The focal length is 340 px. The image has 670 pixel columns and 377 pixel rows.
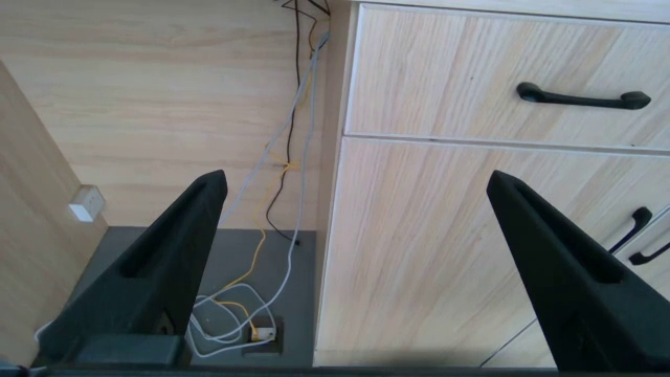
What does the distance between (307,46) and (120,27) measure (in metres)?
0.39

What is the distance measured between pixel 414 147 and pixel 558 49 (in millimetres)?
149

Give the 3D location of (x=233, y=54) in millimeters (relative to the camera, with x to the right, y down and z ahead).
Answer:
(-208, -334, 764)

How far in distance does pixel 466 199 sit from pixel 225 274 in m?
0.86

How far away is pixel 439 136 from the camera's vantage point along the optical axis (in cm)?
36.1

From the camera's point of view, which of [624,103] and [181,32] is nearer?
[624,103]

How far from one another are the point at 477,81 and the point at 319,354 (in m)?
0.68

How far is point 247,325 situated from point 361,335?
41.6 cm

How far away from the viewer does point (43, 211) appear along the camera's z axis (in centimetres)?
92.1

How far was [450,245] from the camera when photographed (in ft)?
1.69

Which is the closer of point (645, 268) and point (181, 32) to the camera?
point (645, 268)

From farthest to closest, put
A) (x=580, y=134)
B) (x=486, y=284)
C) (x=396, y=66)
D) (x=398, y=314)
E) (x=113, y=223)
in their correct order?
1. (x=113, y=223)
2. (x=398, y=314)
3. (x=486, y=284)
4. (x=580, y=134)
5. (x=396, y=66)

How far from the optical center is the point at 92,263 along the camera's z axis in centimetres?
110.5

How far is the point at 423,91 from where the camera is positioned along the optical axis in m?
0.32

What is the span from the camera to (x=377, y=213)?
17.61 inches

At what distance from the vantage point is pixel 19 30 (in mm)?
739

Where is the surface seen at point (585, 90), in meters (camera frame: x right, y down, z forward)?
(0.245, -0.113, 0.332)

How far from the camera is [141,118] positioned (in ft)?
2.93

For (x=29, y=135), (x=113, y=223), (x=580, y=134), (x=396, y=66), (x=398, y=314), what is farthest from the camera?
(x=113, y=223)

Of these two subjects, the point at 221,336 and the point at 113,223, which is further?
the point at 113,223

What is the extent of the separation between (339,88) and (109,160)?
90.6 centimetres

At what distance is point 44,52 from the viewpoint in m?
0.77

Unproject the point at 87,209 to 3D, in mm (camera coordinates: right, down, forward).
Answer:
(-692, 3, 1019)
